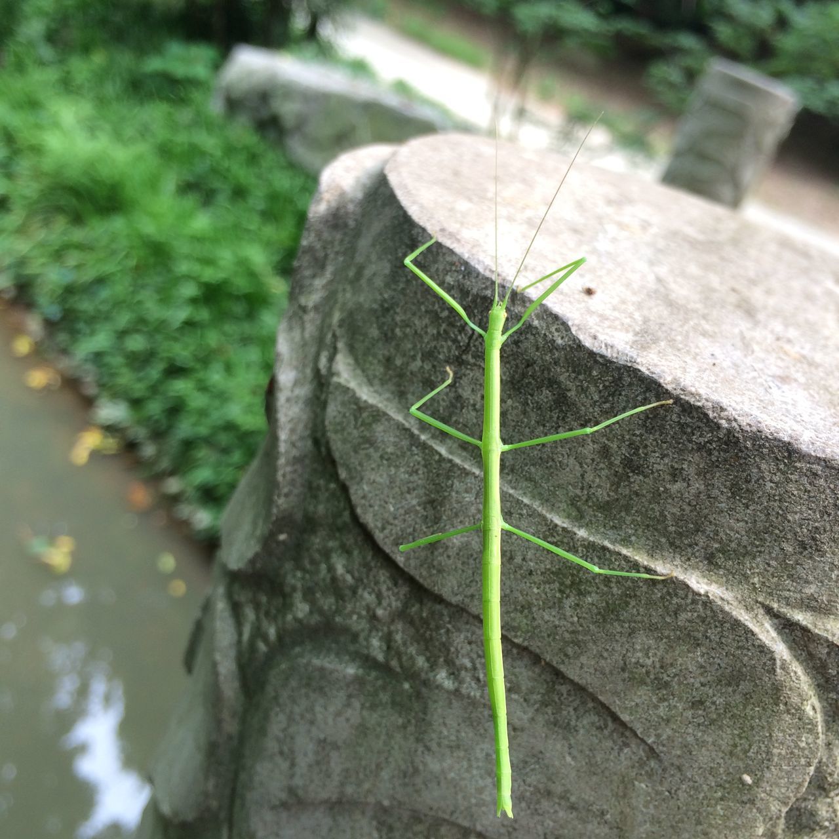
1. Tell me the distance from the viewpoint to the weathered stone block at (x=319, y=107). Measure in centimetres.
Depth: 194.1 cm.
